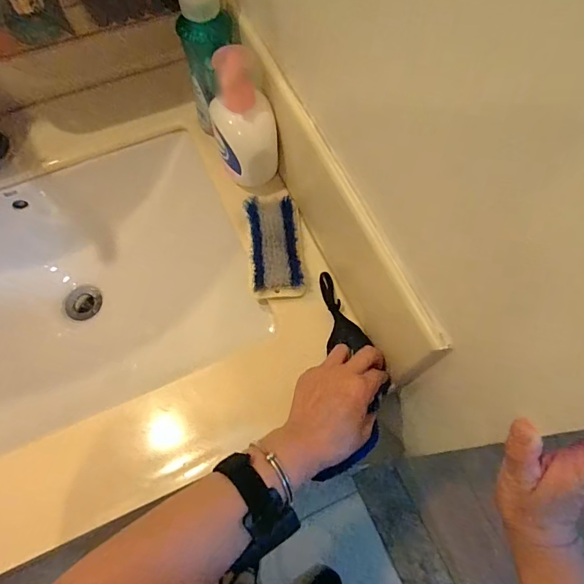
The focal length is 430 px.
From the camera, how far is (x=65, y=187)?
26.44 inches

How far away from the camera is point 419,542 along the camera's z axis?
1.165m

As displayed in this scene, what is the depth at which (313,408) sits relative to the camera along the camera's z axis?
413 millimetres

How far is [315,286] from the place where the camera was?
532mm

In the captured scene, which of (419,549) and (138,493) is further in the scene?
(419,549)

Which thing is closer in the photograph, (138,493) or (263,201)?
(138,493)

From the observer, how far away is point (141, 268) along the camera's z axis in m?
0.772

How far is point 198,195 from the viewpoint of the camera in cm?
71.8

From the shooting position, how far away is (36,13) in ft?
1.477

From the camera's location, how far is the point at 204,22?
48.7 centimetres

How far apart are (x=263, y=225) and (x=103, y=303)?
0.403 meters

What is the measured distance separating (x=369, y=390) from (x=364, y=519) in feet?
3.147

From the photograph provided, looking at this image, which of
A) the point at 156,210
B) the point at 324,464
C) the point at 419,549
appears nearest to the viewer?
the point at 324,464

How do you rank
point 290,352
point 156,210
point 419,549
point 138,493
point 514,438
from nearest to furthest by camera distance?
point 514,438 < point 138,493 < point 290,352 < point 156,210 < point 419,549

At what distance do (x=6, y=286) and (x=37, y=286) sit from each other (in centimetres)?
4.3

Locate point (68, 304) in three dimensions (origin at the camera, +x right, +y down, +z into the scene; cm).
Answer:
(-39.2, 2.3, 75.3)

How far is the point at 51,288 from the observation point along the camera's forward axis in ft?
2.410

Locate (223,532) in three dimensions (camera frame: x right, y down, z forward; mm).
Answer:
(-51, 180, 320)

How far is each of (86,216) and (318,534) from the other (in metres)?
1.015

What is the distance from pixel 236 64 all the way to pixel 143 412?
1.274ft

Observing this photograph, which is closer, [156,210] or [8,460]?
[8,460]

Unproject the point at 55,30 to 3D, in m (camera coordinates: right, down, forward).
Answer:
(-0.263, -0.290, 0.476)

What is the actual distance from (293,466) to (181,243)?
0.496 metres
